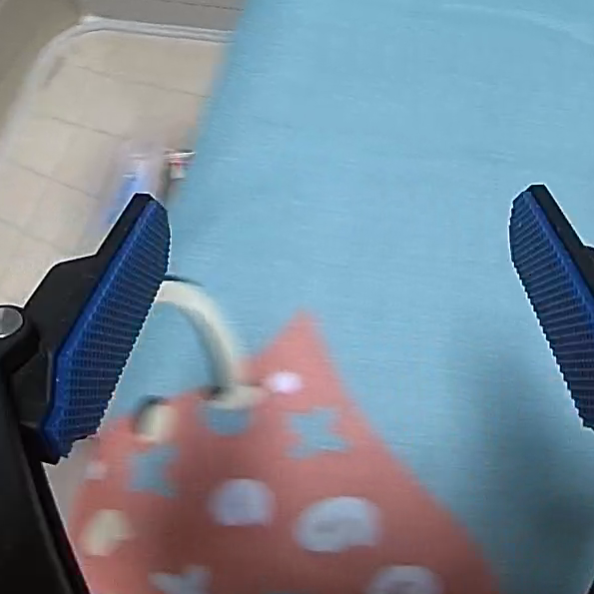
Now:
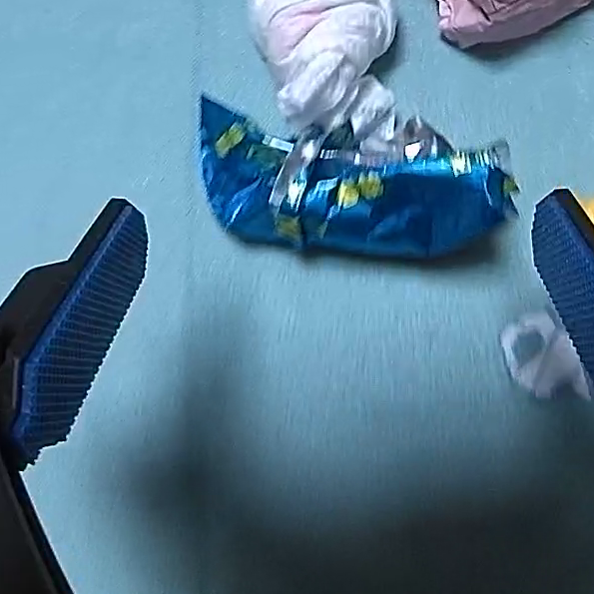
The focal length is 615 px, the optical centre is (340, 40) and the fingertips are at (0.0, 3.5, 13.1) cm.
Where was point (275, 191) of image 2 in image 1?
out of view
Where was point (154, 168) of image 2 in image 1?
[581, 17]
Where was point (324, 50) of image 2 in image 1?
out of view
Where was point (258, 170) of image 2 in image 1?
out of view
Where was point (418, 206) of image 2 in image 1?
out of view
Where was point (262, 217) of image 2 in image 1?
out of view
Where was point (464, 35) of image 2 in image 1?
out of view
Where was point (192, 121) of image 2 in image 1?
out of view
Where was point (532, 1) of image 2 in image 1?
out of view
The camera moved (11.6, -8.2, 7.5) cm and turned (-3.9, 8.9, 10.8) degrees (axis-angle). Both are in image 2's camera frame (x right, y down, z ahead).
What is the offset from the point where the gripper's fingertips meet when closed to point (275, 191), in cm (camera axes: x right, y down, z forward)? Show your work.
Match in image 1: out of view, so can't triangulate
Depth by eye ≈ 14.9 cm
Right of the camera = (x − centre x) × depth / focal length = (275 − 340) × 14.9 / 615 = -1.6 cm
Down from the camera = (y − centre y) × depth / focal length = (191 − 40) × 14.9 / 615 = 3.7 cm
From the fingertips = (right, down, depth) − fingertips = (-1.6, 3.7, 14.9) − (0.0, 3.5, 13.1) = (-1.6, 0.2, 1.8) cm
Would closing now pinch that exact spot? no
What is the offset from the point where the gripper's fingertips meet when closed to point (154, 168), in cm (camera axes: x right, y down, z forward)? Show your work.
Match in image 1: (581, 17)
Lens distortion: too large to triangulate
Depth by eye ≈ 18.1 cm
Right of the camera ≈ -5.8 cm
Down from the camera ≈ 4.0 cm
From the fingertips = (right, down, depth) − fingertips = (-5.8, 4.0, 18.1) − (0.0, 3.5, 13.1) = (-5.8, 0.5, 5.0) cm
Would closing now pinch that exact spot? no
